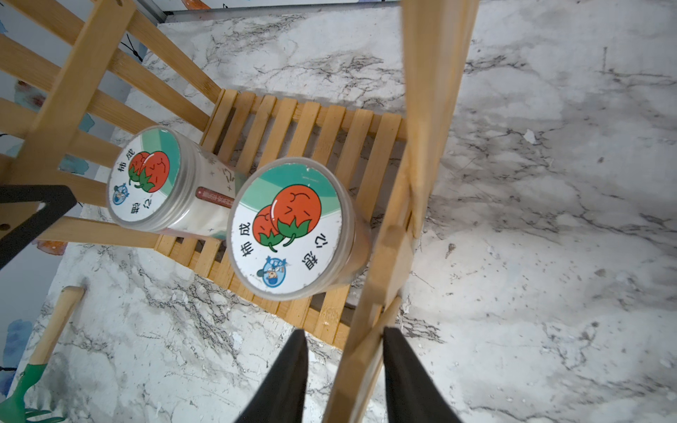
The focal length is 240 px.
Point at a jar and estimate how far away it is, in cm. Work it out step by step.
Position in the image: (297, 240)
Edges: (233, 269), (350, 197)
Apparent size = sqrt((350 - 233)^2 + (269 - 197)^2) = 137 px
True size ≈ 8.3 cm
Depth = focal length * true size / apparent size = 240 * 8.3 / 137 = 14.5 cm
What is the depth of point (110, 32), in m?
0.19
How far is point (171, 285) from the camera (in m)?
0.29
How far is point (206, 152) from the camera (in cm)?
21.1
